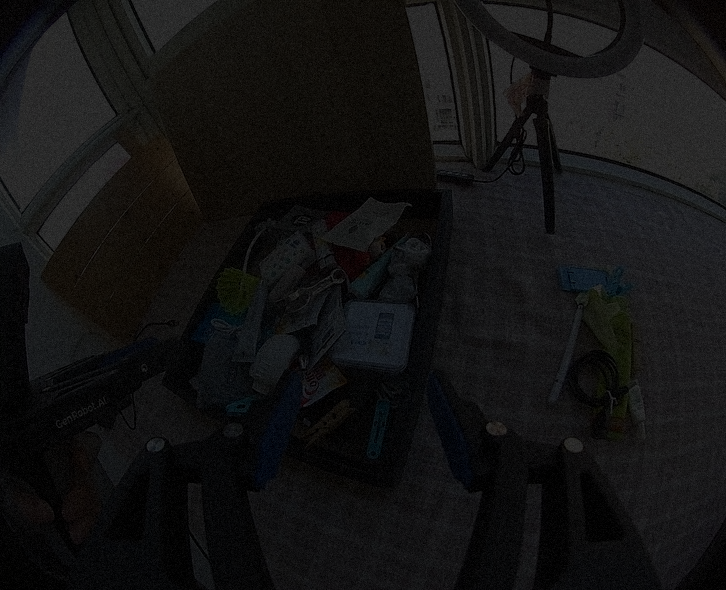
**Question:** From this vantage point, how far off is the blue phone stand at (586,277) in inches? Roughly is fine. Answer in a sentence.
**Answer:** The distance between the lens and the blue phone stand at (586,277) is 10 in.

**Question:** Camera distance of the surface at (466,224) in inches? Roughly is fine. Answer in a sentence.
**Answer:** From the viewpoint of this photo, the surface at (466,224) is 14 in away.

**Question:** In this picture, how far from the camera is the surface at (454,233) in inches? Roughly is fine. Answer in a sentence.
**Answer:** The surface at (454,233) is at a depth of 14 in.

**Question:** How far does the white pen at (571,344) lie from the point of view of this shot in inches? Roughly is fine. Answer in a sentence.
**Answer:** The image puts the white pen at (571,344) at a depth of 9 in.

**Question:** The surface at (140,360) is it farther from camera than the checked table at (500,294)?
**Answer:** no

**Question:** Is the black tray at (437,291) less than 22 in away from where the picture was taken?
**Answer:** yes

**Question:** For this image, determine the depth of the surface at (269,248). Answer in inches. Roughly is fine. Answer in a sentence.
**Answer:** From the viewpoint of this photo, the surface at (269,248) is 17 in away.

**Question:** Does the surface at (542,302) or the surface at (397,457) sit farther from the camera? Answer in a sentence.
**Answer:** Comparing the surface at (397,457) and the surface at (542,302), the more distant object is the surface at (542,302).

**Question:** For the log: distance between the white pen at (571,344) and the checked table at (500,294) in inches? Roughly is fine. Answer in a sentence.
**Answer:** Measured point to point, the white pen at (571,344) and the checked table at (500,294) are 4 in apart.

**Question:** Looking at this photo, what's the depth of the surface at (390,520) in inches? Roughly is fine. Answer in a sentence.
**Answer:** The depth of the surface at (390,520) is 8 in.

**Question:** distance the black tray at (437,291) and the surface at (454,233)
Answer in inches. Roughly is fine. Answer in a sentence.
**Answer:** Measured in 3D, the distance from the black tray at (437,291) to the surface at (454,233) is 5 in.

